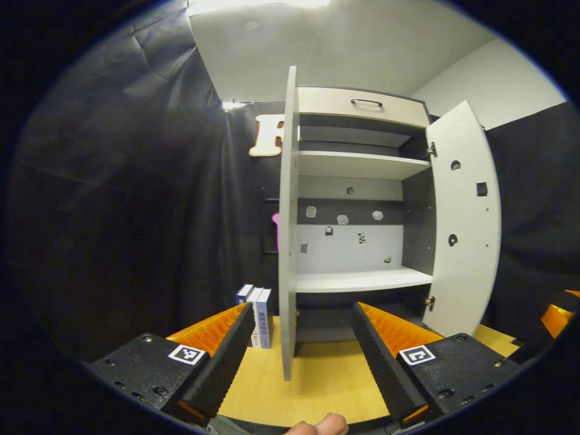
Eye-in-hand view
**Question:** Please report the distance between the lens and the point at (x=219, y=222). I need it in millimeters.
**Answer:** About 970 millimeters

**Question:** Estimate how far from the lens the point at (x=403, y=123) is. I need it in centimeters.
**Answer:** About 54.6 centimeters

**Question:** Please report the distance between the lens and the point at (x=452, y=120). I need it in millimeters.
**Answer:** About 365 millimeters

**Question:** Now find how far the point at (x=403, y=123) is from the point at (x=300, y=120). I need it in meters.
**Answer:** About 0.368 meters

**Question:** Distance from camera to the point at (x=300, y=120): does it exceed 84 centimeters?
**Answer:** No

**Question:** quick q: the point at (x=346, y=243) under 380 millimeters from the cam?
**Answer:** No

